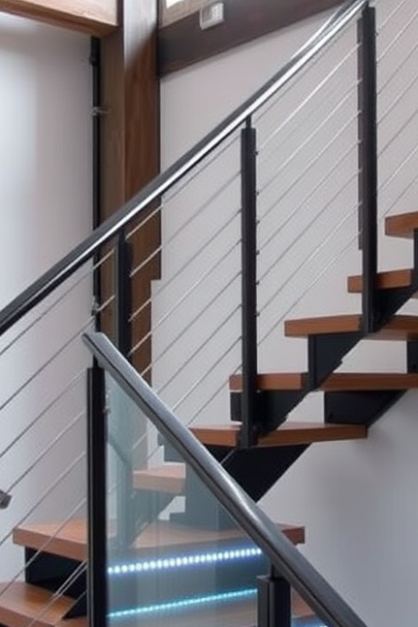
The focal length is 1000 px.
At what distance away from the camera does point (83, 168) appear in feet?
19.6

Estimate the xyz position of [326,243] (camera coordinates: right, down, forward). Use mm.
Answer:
(517, -305, 4382)

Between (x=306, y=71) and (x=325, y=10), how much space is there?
326mm

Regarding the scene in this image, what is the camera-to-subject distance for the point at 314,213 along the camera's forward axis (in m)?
4.46

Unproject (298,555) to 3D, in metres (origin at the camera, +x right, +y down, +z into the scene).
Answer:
(0.15, 0.40, 1.62)

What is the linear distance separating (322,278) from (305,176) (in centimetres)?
49

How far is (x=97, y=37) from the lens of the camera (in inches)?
233

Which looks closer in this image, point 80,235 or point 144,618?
point 144,618

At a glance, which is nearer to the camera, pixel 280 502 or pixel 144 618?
pixel 144 618

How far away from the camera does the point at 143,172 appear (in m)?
5.69

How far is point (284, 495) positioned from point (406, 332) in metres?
1.51

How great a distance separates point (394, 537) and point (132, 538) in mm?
1901

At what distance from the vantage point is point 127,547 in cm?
220

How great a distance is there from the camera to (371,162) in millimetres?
2919

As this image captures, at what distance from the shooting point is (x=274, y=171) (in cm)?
465

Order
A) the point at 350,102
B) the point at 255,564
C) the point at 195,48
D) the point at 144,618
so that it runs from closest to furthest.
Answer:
1. the point at 255,564
2. the point at 144,618
3. the point at 350,102
4. the point at 195,48

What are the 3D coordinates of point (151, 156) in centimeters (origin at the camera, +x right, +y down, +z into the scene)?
(-32, -88, 569)

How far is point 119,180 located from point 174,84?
0.61 metres

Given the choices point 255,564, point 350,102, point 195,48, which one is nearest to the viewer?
point 255,564

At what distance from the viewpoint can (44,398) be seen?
5.66 meters

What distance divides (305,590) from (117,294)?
1.47m

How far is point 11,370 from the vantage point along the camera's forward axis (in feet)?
18.5
